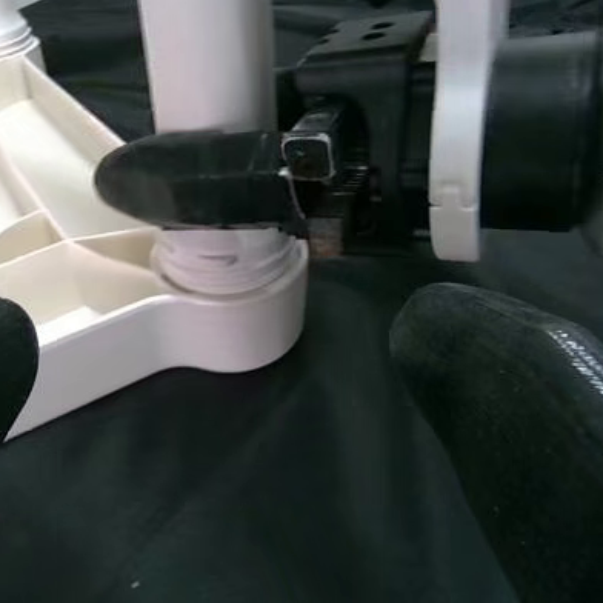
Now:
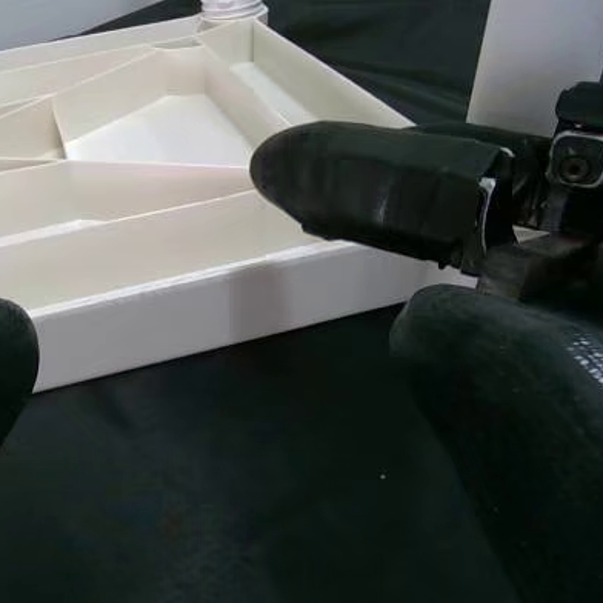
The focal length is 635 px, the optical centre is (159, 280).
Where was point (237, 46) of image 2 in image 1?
[7, 87]
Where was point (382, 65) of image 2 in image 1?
hidden
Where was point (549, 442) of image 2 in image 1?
on the gripper
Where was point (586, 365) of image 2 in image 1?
on the gripper
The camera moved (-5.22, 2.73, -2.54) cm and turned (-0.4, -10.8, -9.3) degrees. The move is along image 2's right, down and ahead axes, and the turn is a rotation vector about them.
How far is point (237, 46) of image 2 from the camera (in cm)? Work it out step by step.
In image 1: (7, 87)
Lens distortion: small
Without the rotation = (7, 87) rotated by (0.4, 10.8, 9.3) degrees = (161, 74)
Disparity in x = 161 - 237 = -76 px
Pixels from centre = 161 - 159 = 2 px
Depth = (focal length × move right - pixels from centre × move ahead) / disparity = (635 × (-5.22) - 2 × (-2.54)) / (-76) = (-3314.7 - (-5.08)) / (-76) = -3309.62 / (-76) = 43.5 cm
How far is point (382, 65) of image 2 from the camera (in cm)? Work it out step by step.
In image 1: hidden, so can't triangulate
Estimated depth ≈ 41.3 cm
